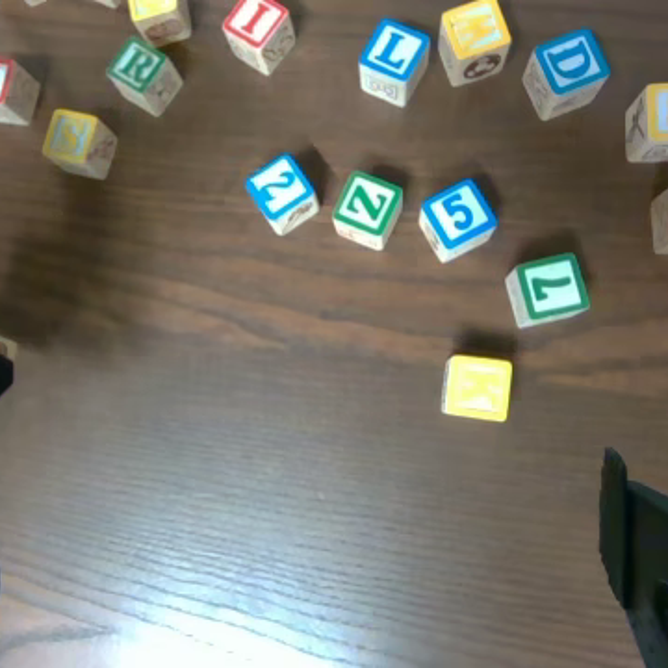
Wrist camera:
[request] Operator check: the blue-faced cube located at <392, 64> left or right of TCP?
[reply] right
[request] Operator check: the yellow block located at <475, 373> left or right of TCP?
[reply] right
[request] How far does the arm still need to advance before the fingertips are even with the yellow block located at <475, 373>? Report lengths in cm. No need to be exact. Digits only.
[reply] 20
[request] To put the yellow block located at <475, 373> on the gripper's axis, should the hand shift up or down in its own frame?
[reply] down
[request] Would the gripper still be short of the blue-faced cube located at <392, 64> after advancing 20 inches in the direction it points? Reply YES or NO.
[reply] NO
